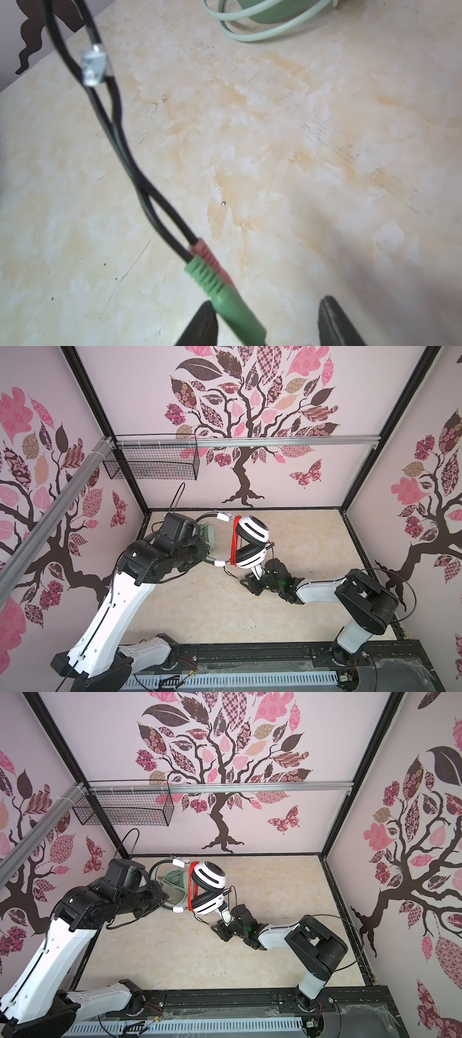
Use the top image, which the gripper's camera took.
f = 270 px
Prompt: Please find the distance between the green jack plug seen at x=235, y=313 and the gripper's fingertips. I need it in cm. Don't use digits.
Response: One centimetre

